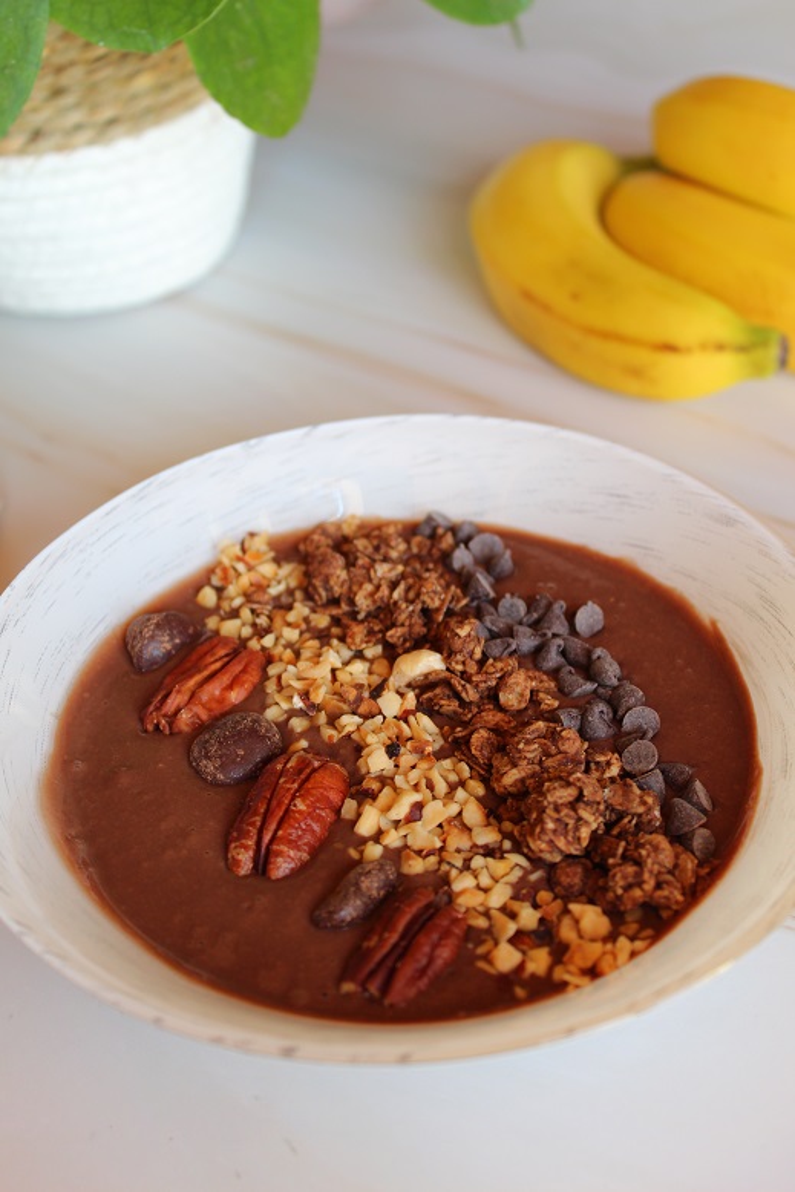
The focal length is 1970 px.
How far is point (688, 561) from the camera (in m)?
0.67
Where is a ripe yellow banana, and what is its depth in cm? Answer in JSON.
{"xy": [599, 285], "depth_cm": 77.1}
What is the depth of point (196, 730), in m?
0.62
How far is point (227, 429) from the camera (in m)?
0.79
